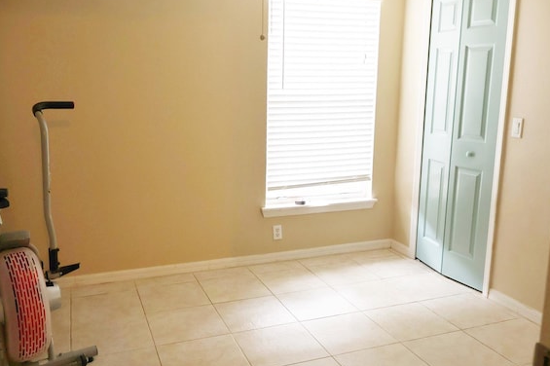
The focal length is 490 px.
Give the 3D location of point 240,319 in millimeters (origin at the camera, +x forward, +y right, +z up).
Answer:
(2991, -210, -843)

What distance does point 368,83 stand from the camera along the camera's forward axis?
13.3ft

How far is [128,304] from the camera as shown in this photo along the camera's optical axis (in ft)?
10.4

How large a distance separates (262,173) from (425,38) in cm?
164

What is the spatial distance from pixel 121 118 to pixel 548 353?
3098 mm

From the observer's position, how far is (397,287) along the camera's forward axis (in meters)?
3.50

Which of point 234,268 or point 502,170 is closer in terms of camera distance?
point 502,170

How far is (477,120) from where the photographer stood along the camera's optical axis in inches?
130

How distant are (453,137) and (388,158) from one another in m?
0.76

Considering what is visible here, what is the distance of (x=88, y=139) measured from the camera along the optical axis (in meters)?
3.31

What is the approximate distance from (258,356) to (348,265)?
1538 mm

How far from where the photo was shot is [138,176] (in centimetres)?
349

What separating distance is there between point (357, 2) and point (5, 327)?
3.26 metres

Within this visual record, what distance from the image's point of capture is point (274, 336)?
9.17ft

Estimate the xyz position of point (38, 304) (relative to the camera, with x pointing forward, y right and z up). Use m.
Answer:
(2.20, -1.07, -0.55)

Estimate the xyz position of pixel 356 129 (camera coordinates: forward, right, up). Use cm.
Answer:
(408, 69, 44)

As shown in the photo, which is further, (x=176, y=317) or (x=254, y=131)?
(x=254, y=131)

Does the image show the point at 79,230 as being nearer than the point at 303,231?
Yes

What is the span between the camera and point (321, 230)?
13.5ft

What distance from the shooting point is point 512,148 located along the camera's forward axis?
3.05m

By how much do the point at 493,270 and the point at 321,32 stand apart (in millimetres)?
2149
